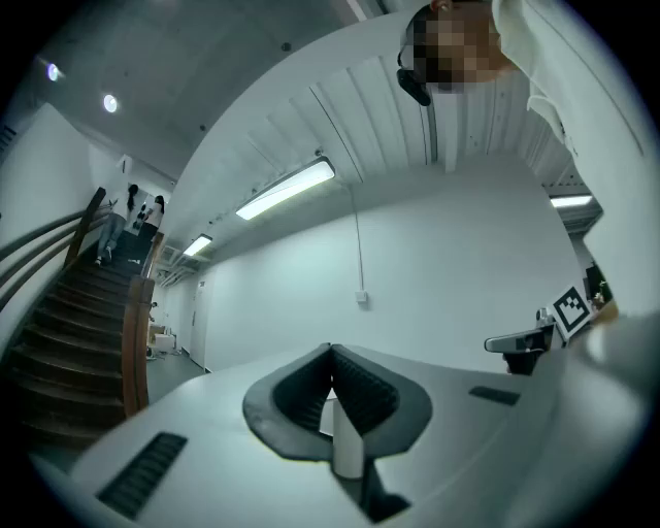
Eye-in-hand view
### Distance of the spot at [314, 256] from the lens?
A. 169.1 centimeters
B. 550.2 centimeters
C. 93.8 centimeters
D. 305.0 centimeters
A. 169.1 centimeters

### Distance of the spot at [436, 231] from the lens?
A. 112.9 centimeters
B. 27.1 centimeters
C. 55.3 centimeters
A. 112.9 centimeters

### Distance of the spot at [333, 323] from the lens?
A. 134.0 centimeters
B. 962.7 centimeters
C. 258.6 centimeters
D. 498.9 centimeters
A. 134.0 centimeters

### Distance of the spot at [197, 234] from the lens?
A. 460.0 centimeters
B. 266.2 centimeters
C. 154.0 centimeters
B. 266.2 centimeters

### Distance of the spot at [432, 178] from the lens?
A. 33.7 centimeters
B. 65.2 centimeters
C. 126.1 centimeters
C. 126.1 centimeters

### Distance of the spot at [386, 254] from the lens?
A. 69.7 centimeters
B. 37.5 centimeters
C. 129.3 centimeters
C. 129.3 centimeters

